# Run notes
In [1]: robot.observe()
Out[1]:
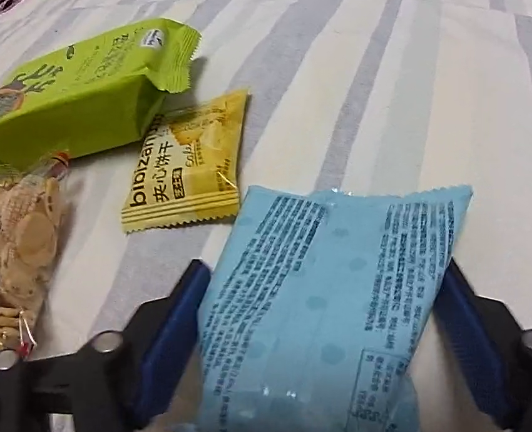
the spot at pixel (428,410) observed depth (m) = 0.099
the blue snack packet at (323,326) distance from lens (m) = 0.099
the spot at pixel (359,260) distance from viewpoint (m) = 0.111
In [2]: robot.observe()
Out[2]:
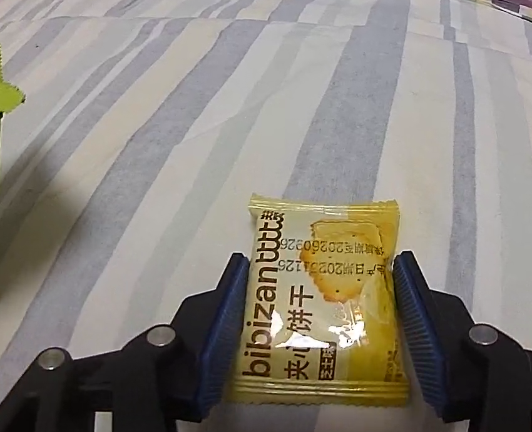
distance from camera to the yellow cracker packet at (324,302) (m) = 0.111
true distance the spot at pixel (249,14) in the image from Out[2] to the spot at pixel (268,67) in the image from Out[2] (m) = 0.144
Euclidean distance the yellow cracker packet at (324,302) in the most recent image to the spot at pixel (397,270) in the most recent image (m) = 0.024
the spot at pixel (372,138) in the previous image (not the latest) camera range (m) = 0.158
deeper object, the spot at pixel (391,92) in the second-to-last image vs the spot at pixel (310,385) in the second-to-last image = spot at pixel (391,92) in the second-to-last image
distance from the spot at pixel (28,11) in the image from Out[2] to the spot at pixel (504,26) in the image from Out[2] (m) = 0.578
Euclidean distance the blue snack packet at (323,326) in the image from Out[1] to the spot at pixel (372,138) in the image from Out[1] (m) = 0.092
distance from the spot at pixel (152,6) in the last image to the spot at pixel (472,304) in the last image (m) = 0.392
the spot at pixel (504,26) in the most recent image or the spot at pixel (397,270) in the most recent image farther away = spot at pixel (504,26) in the most recent image
